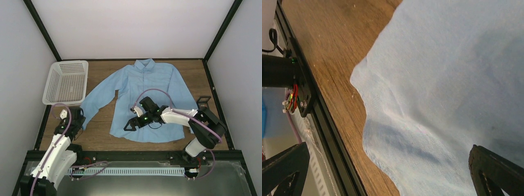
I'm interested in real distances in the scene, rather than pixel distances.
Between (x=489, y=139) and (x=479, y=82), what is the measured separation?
0.038 meters

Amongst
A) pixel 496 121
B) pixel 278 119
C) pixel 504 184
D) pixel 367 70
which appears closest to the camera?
pixel 504 184

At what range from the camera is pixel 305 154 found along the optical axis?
0.091 meters

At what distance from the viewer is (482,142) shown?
0.349ft

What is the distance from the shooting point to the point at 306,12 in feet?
1.054

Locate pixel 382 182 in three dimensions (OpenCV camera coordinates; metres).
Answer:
(-0.010, 0.094, 0.176)

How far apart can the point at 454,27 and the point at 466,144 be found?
86mm

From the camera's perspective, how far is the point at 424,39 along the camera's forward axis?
136mm

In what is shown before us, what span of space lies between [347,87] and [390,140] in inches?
4.03

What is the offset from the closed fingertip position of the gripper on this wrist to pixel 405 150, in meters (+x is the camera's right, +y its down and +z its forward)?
(0.011, 0.015, 0.056)

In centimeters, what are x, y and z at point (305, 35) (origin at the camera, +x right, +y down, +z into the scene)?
(-17.9, -12.9, 32.6)

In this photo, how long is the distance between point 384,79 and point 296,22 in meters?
0.326

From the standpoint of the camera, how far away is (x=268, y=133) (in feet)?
1.846

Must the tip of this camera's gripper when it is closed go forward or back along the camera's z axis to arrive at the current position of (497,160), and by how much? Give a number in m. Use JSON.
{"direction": "back", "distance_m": 0.023}

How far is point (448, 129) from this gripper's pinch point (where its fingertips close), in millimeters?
51

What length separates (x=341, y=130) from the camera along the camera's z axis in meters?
0.233

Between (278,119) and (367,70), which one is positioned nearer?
(367,70)

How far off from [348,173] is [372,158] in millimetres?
67

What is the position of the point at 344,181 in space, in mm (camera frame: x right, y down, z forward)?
(-68, 120, 226)

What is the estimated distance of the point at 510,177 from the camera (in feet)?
0.207

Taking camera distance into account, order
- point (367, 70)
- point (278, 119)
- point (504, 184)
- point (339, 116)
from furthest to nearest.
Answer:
point (278, 119)
point (339, 116)
point (367, 70)
point (504, 184)

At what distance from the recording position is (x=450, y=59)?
4.77 inches

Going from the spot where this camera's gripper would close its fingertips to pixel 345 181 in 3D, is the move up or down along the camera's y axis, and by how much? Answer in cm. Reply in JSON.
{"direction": "down", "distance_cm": 8.5}

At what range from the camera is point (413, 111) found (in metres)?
0.145

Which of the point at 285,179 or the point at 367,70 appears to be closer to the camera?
the point at 285,179

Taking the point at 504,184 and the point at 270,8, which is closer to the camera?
the point at 504,184

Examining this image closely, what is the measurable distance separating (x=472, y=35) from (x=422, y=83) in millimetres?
51
